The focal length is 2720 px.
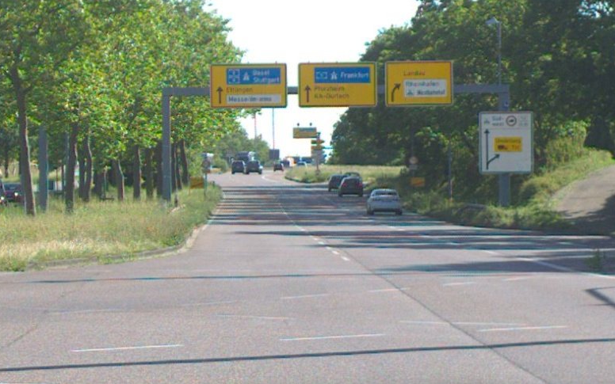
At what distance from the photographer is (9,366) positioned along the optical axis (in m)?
23.2

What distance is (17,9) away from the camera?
258ft

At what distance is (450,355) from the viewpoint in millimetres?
25056

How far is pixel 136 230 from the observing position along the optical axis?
61091mm
